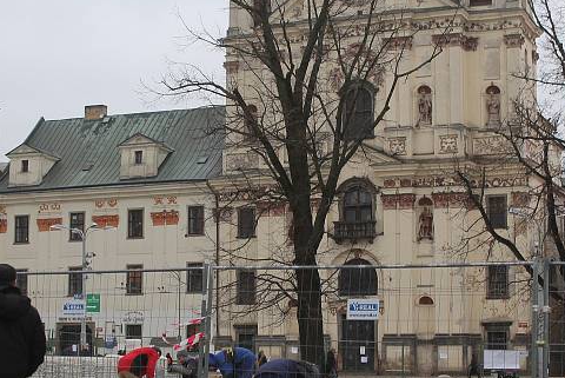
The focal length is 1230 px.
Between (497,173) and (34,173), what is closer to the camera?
(497,173)

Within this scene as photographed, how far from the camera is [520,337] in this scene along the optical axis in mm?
14705

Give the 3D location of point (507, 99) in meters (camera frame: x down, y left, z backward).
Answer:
(-4.09, -10.31, -56.42)

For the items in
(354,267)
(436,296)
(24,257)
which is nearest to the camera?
(354,267)

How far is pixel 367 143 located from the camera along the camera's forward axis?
191 feet

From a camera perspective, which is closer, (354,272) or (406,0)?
(354,272)

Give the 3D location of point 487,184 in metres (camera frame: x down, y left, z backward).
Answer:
(-0.21, -9.29, -55.69)

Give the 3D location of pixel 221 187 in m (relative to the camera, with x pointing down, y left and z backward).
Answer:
(-0.06, 2.97, -60.48)

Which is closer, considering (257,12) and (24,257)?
(257,12)

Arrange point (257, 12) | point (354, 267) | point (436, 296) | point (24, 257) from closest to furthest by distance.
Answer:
point (354, 267)
point (436, 296)
point (257, 12)
point (24, 257)

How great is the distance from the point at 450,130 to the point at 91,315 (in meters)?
41.8

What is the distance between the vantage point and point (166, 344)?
16.0m

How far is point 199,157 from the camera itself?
65.8 metres

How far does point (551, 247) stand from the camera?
176ft

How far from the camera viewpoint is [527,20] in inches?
2266

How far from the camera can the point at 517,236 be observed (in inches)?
2113

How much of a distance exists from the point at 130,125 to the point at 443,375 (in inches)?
1851

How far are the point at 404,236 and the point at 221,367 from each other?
3908cm

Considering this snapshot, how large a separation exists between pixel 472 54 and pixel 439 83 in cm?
206

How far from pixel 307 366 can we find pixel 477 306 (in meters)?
2.83

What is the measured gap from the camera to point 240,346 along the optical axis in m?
18.1

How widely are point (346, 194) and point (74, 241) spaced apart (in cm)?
1650

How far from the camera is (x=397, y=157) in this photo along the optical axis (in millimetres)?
55098
